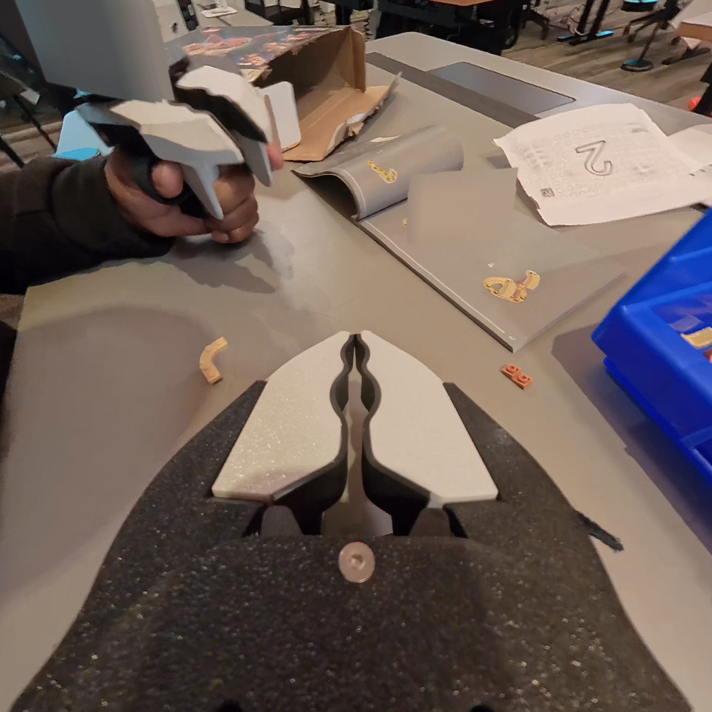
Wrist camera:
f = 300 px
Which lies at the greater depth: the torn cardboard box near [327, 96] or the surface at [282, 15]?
the surface at [282, 15]
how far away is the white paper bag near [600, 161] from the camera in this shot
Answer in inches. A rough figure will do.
~12 in
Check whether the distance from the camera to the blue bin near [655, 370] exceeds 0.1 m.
yes
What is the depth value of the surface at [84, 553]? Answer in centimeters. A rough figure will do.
~15 cm
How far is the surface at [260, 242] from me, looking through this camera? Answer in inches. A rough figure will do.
~11 in
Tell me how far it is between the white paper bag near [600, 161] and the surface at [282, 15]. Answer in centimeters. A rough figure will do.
~459 cm
